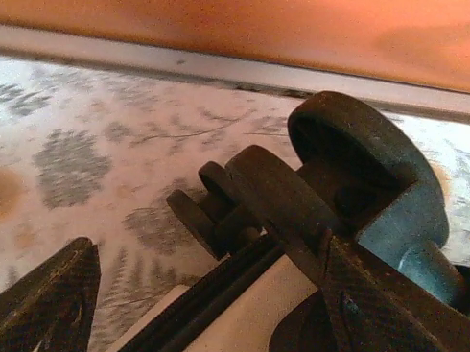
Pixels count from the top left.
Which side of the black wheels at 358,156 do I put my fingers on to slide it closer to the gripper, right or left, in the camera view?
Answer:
right
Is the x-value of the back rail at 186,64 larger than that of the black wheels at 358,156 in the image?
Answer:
no
